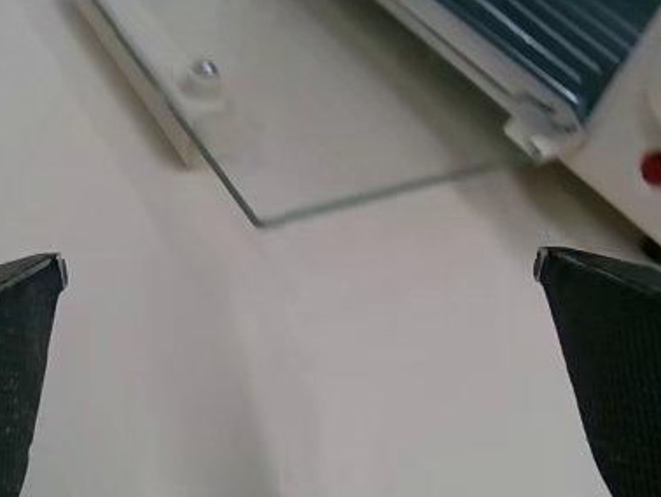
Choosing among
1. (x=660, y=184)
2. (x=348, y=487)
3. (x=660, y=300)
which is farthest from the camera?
(x=660, y=184)

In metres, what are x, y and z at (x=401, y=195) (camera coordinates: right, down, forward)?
(0.027, -0.021, 0.269)

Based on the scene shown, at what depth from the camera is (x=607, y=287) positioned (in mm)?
87

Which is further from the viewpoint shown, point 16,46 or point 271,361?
point 16,46

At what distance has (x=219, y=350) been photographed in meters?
0.194

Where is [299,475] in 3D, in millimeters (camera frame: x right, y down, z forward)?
(-8, 57, 173)

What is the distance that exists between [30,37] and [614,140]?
243 millimetres

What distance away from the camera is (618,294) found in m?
0.085

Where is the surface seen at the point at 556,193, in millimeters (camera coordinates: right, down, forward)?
(95, -23, 298)

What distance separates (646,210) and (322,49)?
16.5 centimetres

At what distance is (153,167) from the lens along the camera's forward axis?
245 millimetres

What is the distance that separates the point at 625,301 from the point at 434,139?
22.5cm

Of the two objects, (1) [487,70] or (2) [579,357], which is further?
(1) [487,70]

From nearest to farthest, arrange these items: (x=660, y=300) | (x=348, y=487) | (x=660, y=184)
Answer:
(x=660, y=300) < (x=348, y=487) < (x=660, y=184)

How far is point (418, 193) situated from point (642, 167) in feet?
0.267

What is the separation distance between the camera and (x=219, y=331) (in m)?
0.199

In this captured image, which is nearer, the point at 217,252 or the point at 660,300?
the point at 660,300

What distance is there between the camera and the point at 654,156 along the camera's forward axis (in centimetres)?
25.7

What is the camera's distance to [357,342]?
0.210m

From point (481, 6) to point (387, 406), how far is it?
0.216 m

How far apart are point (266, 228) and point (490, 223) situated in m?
0.091

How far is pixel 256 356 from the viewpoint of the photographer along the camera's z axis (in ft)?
0.645

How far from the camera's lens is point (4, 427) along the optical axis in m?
0.077
